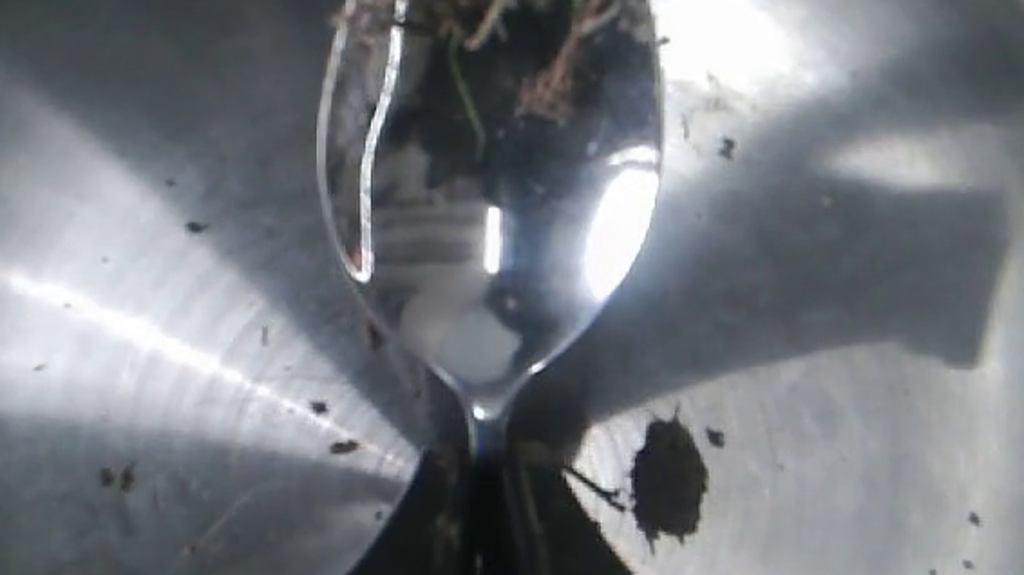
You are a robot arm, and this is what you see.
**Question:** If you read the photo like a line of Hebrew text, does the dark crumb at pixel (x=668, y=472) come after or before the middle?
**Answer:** Before.

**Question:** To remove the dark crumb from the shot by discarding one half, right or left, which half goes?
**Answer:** Right.

